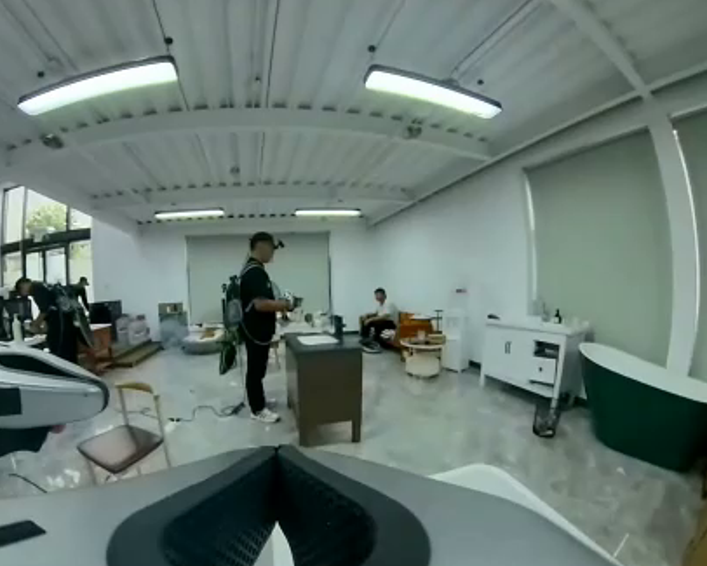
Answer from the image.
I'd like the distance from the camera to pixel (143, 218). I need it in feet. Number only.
13.5
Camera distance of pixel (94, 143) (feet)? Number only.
5.2
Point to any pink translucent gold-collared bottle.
Not in the image.
